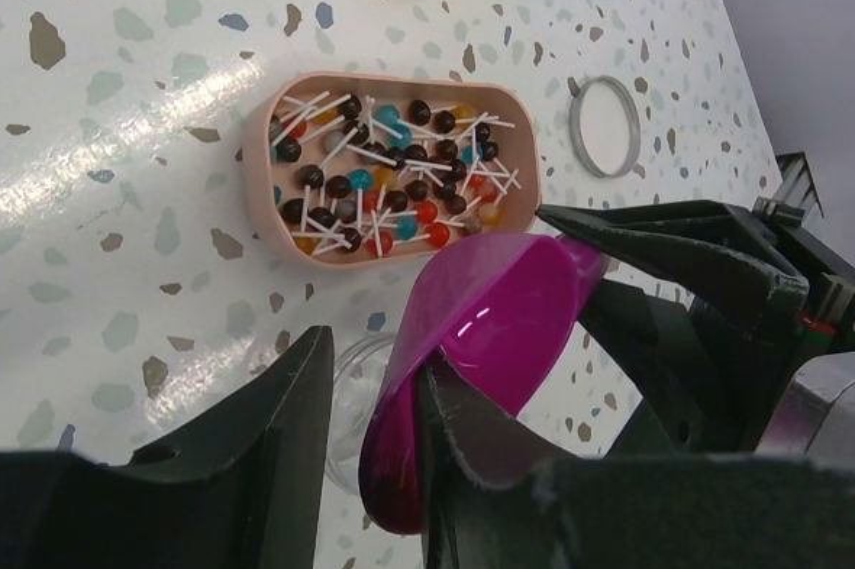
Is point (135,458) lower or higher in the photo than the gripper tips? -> Lower.
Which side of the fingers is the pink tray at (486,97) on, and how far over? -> 2.6 in right.
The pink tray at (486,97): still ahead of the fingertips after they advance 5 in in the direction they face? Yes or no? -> Yes.
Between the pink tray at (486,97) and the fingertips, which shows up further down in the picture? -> The fingertips.
